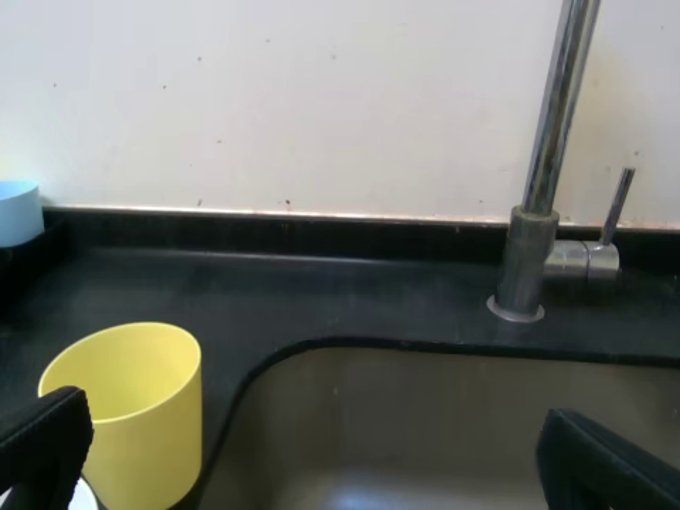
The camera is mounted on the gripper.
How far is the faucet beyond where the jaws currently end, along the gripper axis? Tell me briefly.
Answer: I'd say 26cm.
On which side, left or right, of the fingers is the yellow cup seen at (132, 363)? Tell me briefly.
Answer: The yellow cup seen at (132, 363)? left.
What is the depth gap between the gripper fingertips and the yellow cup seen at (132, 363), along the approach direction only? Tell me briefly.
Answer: About 13cm along the axis.
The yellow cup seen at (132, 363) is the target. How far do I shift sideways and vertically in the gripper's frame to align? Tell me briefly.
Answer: The gripper should go 11cm left and 10cm down.
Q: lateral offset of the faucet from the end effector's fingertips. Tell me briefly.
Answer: Close to 18cm right.
